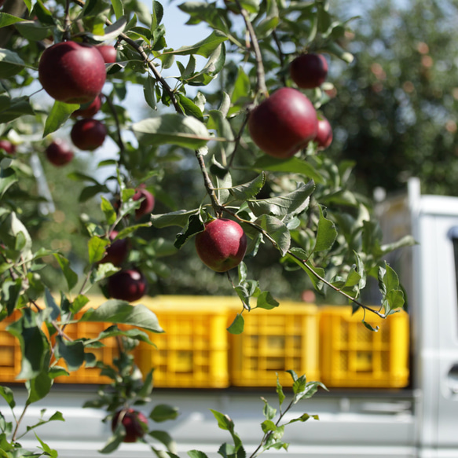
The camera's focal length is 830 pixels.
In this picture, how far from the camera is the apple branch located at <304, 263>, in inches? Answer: About 43.4 in
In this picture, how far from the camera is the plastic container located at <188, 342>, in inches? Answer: About 104.4 in
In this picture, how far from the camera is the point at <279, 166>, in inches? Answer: About 35.8 in
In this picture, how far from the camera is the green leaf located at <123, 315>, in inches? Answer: About 44.5 in
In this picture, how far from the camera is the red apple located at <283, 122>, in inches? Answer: About 35.0 in
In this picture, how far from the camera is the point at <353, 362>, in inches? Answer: About 104.6 in
